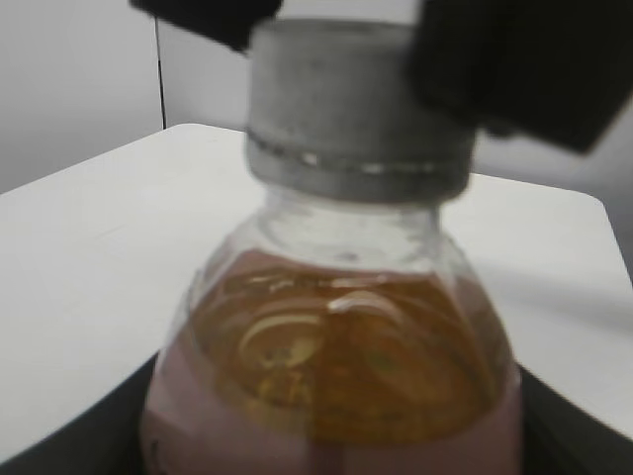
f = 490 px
pixel (100, 295) distance from pixel (563, 350) (mm): 299
pixel (118, 409) distance from pixel (569, 179) (mm): 549
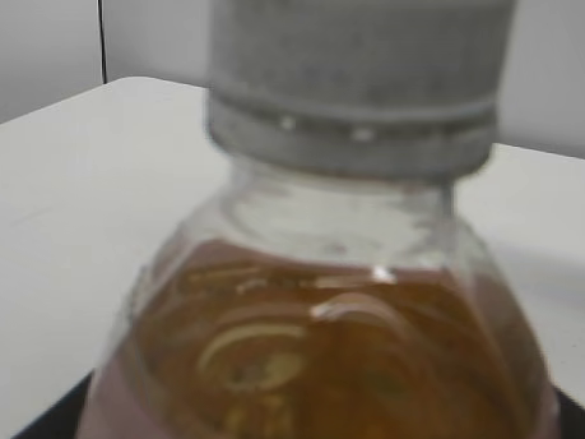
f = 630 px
pixel (40, 52) distance from pixel (159, 32) (mm): 117
pixel (175, 134) distance from pixel (527, 144) (mm): 308
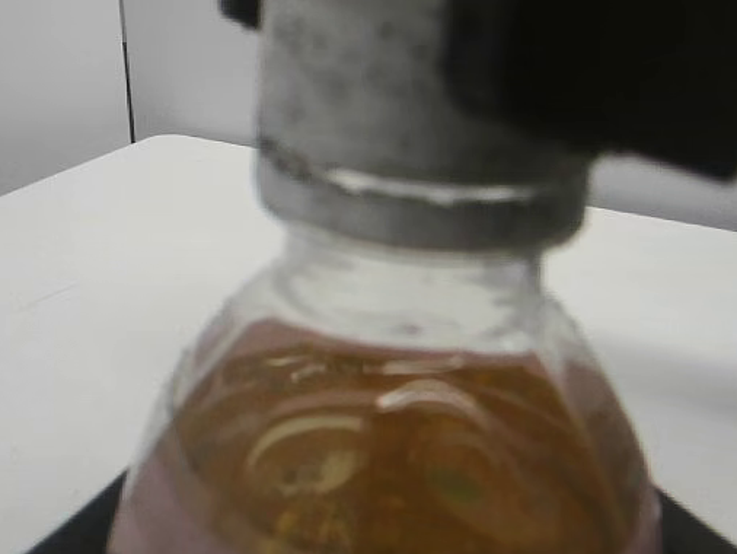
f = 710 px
pixel (672, 435) distance from pixel (169, 305) (mm): 261
pixel (651, 449) distance from pixel (238, 216) (mm): 315
